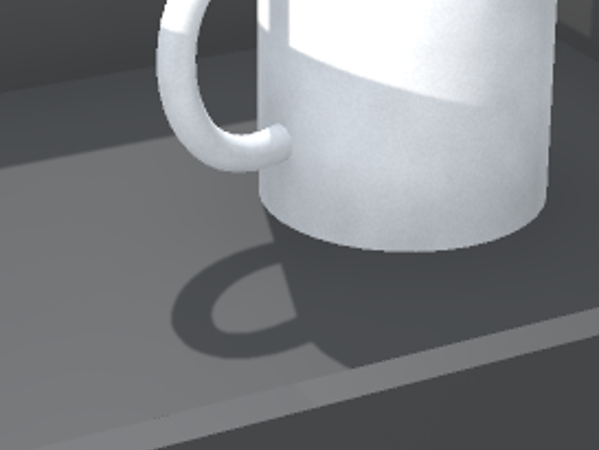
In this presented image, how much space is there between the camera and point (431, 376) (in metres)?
0.33

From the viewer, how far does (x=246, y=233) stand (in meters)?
0.57

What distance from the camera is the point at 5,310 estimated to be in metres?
0.53

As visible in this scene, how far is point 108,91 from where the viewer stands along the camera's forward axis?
667 millimetres

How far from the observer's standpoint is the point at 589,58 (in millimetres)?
694

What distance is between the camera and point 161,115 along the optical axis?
2.131 feet
